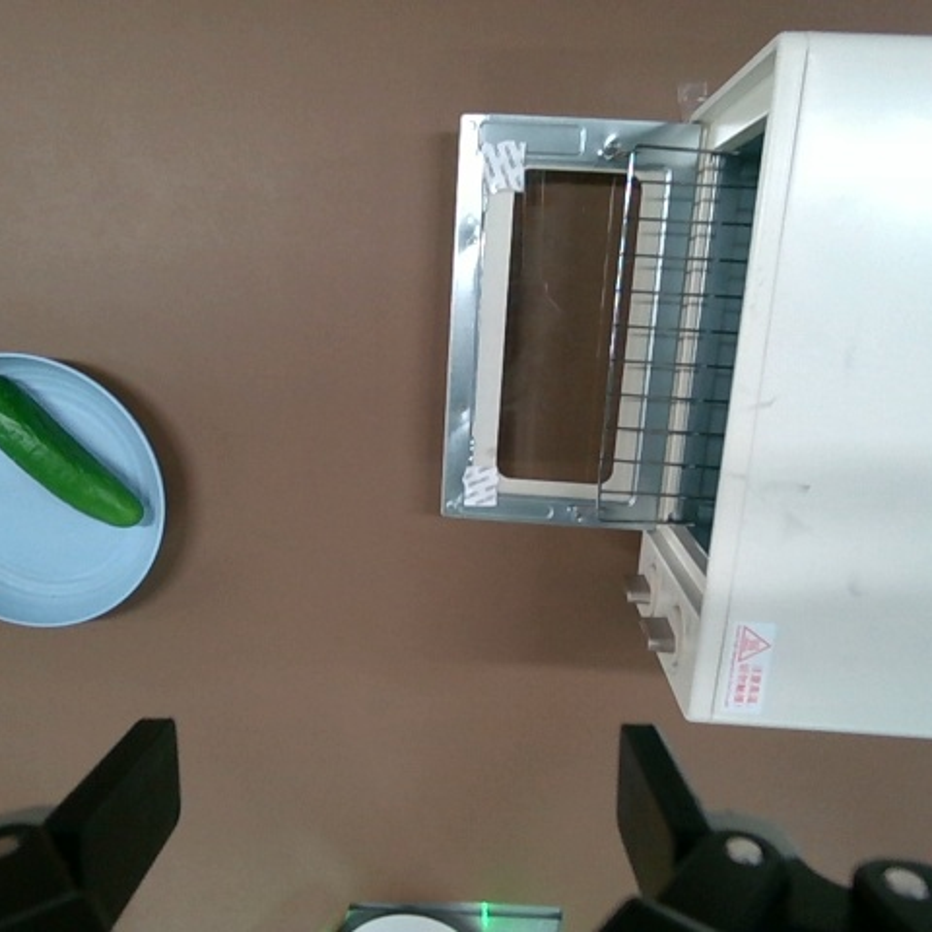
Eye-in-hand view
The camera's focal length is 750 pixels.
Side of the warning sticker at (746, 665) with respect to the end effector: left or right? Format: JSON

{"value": "right"}

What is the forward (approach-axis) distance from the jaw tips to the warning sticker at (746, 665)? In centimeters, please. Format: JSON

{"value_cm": 24.5}

